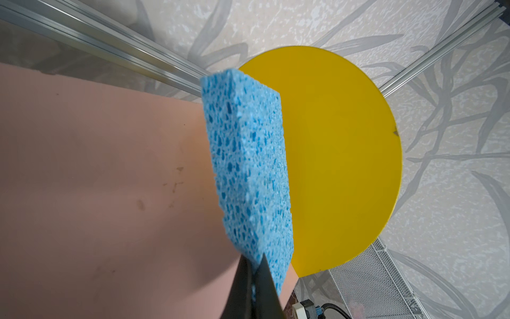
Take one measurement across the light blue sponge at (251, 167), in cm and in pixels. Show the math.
Actual span: about 7.8 cm
Endpoints: (236, 70), (265, 253)
Apparent span = sqrt((265 - 236)^2 + (253 - 70)^2) = 185 px
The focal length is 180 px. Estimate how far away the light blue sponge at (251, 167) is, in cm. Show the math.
Depth = focal length * actual span / apparent span = 180 * 7.8 / 185 = 7.6 cm
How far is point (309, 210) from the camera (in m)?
0.161
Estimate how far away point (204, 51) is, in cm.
27.7
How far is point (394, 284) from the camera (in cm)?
58.4
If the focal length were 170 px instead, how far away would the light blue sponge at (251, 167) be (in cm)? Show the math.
Depth = focal length * actual span / apparent span = 170 * 7.8 / 185 = 7.2 cm
